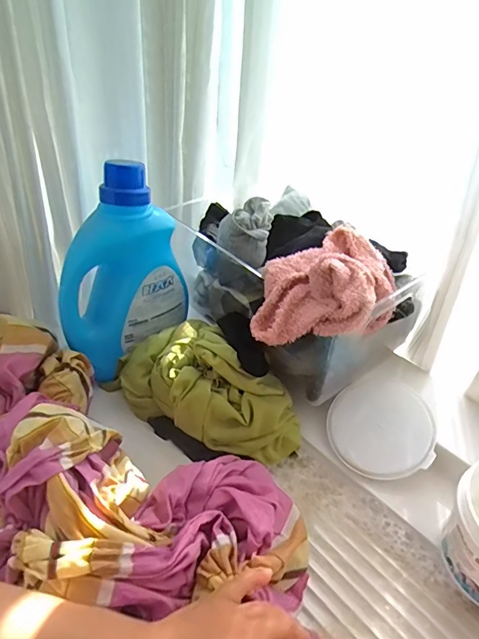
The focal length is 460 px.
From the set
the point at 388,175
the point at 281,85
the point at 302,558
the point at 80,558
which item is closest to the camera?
the point at 80,558

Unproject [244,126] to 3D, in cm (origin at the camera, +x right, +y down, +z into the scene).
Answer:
(0.8, -28.3, 67.7)

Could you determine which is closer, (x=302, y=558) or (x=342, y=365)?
(x=302, y=558)

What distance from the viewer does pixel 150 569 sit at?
37.5 centimetres

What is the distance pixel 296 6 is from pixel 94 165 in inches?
13.38

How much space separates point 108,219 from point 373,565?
0.482 m

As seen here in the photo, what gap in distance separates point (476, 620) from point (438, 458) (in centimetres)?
15.8

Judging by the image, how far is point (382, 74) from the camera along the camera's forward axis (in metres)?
0.721

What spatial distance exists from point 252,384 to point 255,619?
25.3cm

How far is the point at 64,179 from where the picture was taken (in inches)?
24.30

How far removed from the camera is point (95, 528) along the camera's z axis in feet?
1.225

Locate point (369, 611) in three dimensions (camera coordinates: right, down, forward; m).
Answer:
(0.128, 0.288, 0.454)

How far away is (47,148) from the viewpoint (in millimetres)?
575

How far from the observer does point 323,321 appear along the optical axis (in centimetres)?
46.4

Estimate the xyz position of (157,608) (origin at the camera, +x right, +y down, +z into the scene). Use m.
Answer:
(-0.067, 0.236, 0.376)

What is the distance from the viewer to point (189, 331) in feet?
2.059

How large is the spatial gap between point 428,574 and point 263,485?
0.202 metres

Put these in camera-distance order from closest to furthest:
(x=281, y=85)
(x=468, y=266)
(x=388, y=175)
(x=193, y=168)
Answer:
(x=468, y=266)
(x=281, y=85)
(x=193, y=168)
(x=388, y=175)

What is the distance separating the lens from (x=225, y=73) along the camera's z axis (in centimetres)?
69.0

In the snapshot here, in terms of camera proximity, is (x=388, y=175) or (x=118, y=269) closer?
(x=118, y=269)

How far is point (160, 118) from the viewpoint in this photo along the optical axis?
65.8 cm

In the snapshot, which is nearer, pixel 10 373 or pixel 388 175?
pixel 10 373

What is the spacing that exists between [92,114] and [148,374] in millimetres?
339
